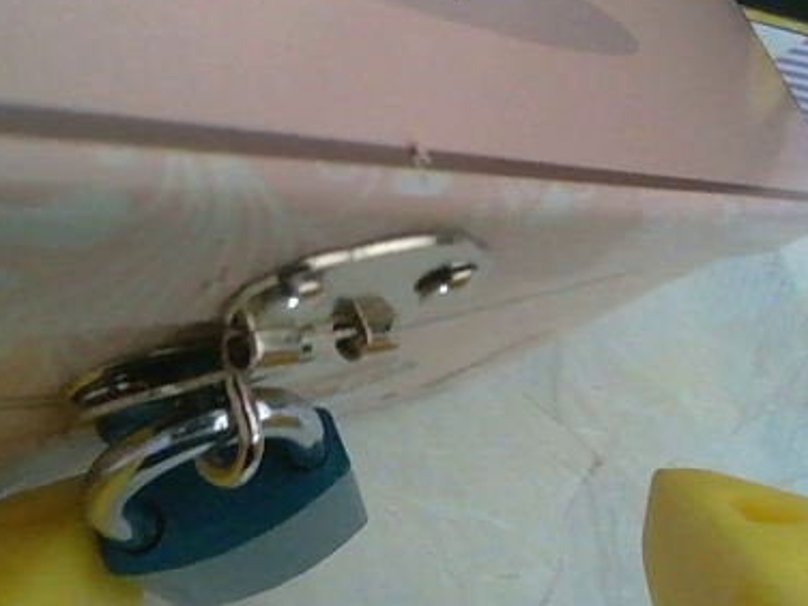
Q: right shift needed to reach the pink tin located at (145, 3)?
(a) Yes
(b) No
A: b
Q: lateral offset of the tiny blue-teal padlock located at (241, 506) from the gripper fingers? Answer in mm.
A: Left: 14 mm.
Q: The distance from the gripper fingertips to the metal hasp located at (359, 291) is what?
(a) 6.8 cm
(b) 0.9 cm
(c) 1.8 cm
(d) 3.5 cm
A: d
